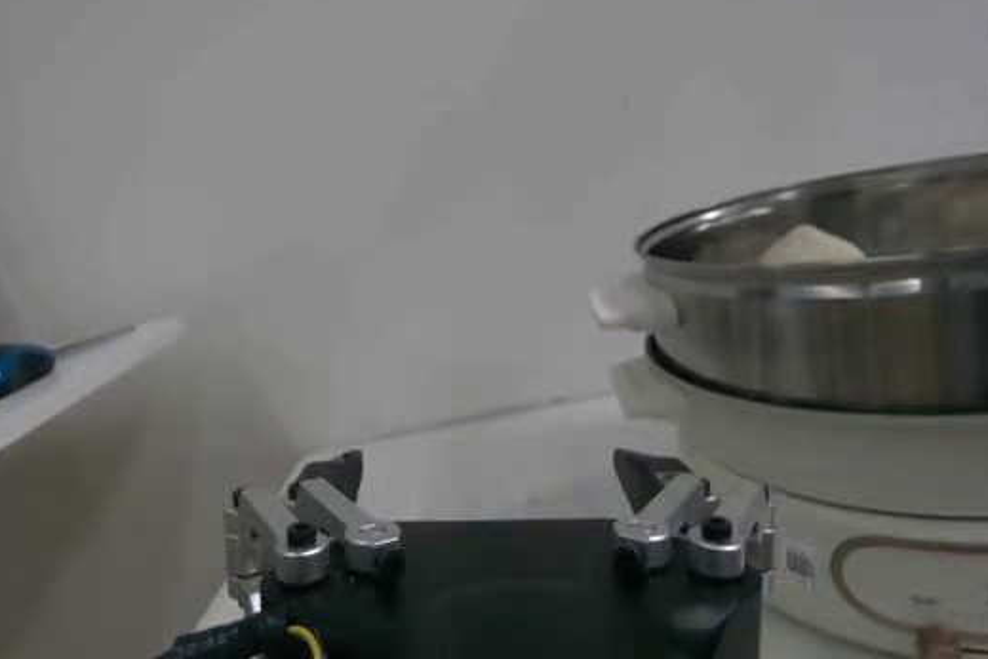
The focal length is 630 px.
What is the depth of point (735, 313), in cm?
32.5
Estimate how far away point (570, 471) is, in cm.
59.4
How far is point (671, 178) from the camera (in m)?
0.685
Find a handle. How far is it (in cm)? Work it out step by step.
Location: (631, 305)
Edge pixels: (595, 314), (669, 296)
Span in pixels = √((669 - 595)² + (314 - 296)²) = 76 px
Actual span ≈ 4.6 cm
Depth = focal length × actual span / span in pixels = 630 × 4.6 / 76 = 38.1 cm
